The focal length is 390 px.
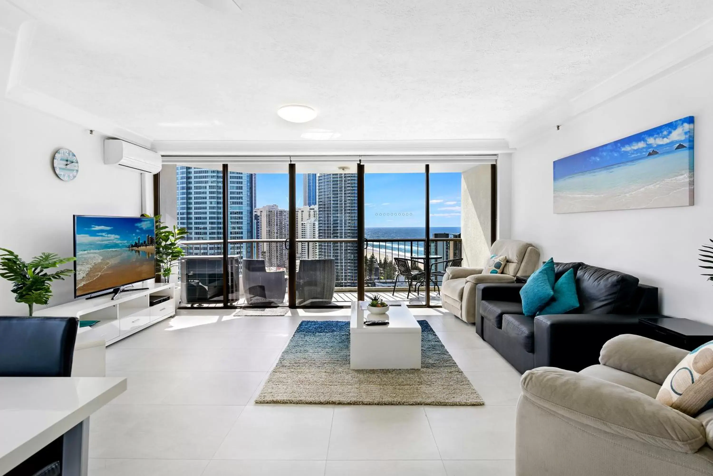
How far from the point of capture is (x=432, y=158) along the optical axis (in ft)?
17.9

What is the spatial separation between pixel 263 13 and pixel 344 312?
4.05 m

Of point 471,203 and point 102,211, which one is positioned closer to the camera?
point 102,211

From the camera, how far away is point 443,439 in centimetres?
218

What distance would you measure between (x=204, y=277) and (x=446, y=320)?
3.55m

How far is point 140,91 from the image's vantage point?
132 inches

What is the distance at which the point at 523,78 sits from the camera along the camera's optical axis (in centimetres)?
307

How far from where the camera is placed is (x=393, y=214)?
577cm

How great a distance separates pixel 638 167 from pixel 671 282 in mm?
893

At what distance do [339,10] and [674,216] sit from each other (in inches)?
103

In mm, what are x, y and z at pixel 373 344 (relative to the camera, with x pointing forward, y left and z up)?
(3227, -143, -882)

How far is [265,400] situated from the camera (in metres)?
2.65

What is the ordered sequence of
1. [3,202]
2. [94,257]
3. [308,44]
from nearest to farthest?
[308,44] → [3,202] → [94,257]

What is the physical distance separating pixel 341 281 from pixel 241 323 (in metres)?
1.61

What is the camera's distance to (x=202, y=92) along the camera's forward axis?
335 cm

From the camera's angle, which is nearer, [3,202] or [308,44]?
[308,44]

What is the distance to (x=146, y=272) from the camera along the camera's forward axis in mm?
4734

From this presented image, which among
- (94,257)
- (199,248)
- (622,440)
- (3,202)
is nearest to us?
(622,440)

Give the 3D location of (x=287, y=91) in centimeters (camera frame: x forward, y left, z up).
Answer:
(336, 60, 126)

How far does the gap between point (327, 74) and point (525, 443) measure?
2678 mm

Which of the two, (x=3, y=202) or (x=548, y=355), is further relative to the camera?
(x=3, y=202)

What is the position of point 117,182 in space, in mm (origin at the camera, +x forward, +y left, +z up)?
(4750, 2925, 676)

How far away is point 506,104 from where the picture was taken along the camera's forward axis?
3.75 metres
